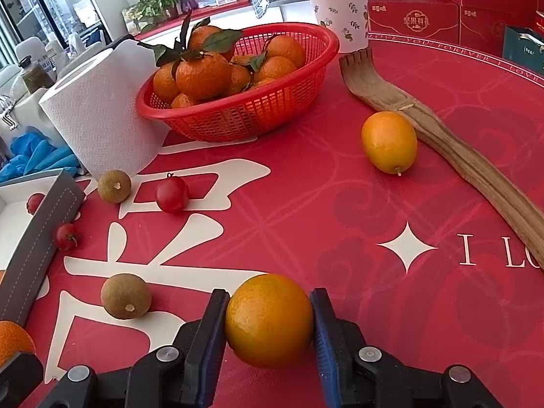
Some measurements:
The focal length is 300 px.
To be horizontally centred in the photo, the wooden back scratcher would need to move left.
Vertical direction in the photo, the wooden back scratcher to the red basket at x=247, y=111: up.
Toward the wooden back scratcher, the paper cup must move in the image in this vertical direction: down.
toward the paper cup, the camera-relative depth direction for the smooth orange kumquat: farther
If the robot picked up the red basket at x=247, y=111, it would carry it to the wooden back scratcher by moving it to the right in the frame.
